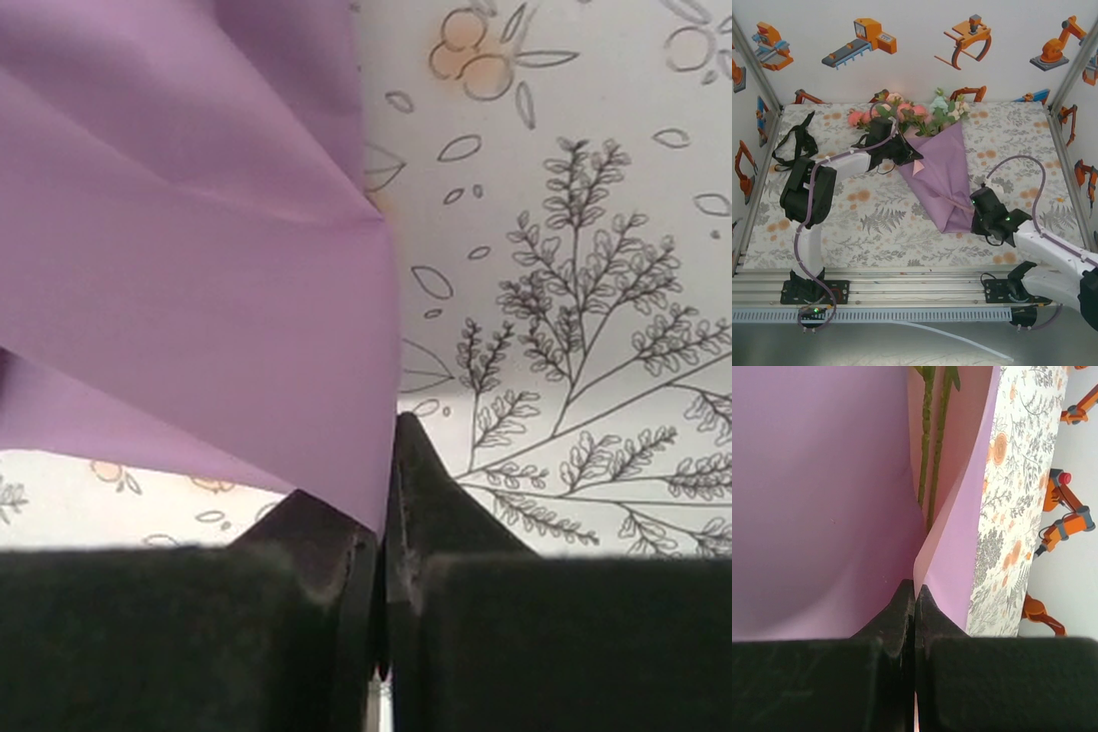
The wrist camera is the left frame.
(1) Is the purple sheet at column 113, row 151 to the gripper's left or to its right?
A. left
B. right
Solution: A
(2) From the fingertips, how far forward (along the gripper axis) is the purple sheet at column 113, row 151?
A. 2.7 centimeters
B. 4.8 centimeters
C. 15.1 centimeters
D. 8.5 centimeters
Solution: B
